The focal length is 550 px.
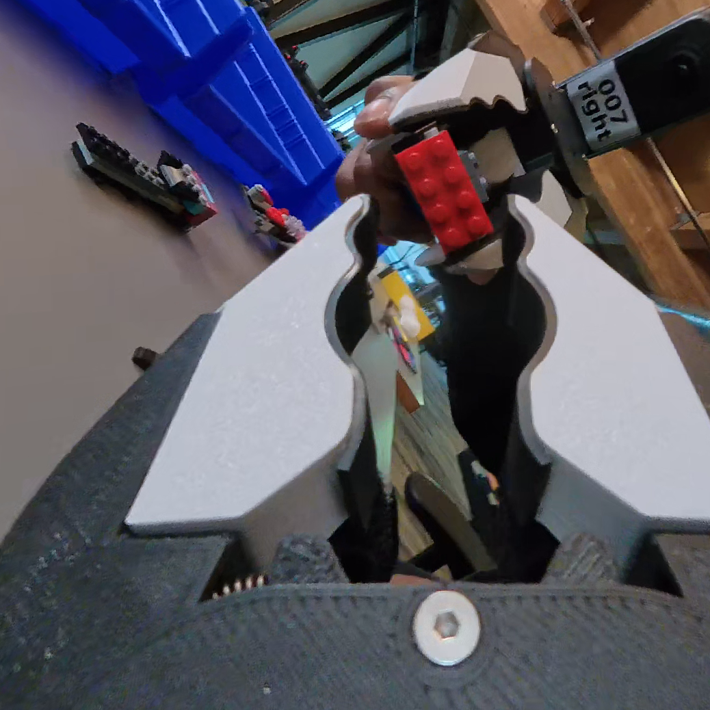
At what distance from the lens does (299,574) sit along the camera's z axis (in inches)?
2.53

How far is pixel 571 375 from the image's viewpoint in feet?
0.26

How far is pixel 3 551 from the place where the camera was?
2.89 inches

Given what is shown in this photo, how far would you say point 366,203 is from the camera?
0.399ft

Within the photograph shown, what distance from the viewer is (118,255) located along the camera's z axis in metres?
0.27

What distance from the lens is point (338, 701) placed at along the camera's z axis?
0.174ft

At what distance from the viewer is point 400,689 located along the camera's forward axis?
5.3 centimetres

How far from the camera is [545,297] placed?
93mm
